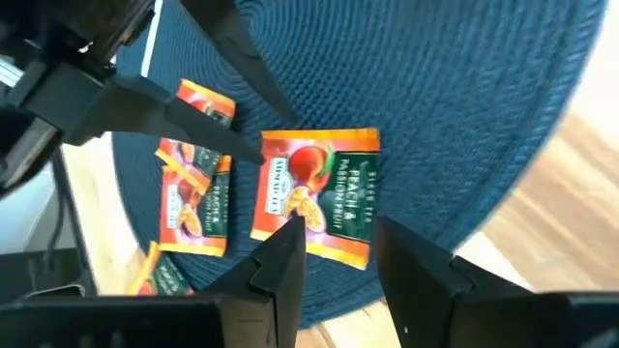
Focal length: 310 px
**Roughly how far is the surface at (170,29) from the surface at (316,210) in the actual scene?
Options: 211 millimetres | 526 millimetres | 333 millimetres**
211 millimetres

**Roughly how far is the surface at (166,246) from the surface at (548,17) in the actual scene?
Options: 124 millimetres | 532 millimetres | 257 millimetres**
257 millimetres

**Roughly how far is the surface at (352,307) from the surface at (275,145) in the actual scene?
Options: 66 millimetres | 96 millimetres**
96 millimetres

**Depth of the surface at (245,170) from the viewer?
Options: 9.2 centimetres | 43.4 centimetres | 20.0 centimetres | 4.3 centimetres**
20.0 centimetres

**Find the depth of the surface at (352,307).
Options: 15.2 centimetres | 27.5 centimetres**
15.2 centimetres

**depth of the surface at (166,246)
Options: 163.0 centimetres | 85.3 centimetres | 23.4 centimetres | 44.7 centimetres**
23.4 centimetres

